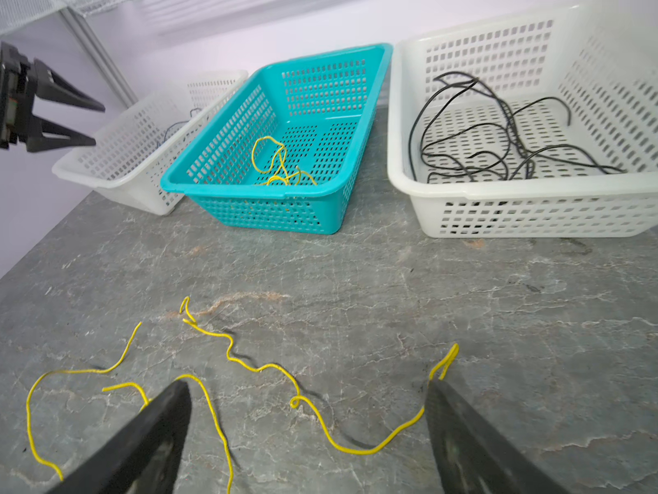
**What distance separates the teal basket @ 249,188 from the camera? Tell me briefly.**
Maybe 29.4 cm.

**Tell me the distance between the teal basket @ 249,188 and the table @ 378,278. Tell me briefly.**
About 17.1 cm, straight-line.

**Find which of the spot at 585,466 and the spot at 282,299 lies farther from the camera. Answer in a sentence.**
I'd go with the spot at 282,299.

